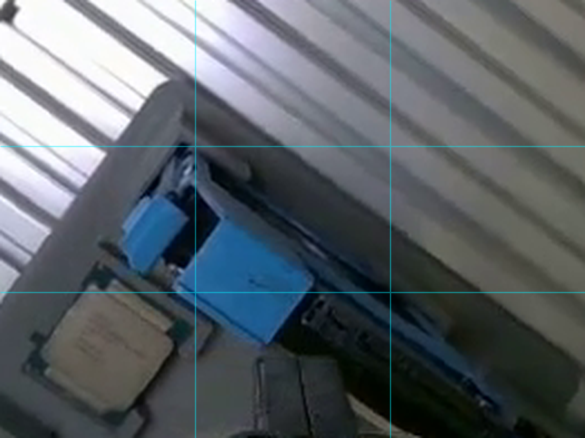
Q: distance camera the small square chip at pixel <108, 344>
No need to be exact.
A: approximately 346 millimetres
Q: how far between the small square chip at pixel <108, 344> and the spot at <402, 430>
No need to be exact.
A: approximately 160 millimetres
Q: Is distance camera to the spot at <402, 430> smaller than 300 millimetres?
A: yes
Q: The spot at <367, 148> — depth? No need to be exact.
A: approximately 365 millimetres
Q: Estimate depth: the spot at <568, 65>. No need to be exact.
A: approximately 366 millimetres
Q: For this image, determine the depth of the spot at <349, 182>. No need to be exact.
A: approximately 366 millimetres
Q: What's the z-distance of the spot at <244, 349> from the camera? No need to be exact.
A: approximately 367 millimetres
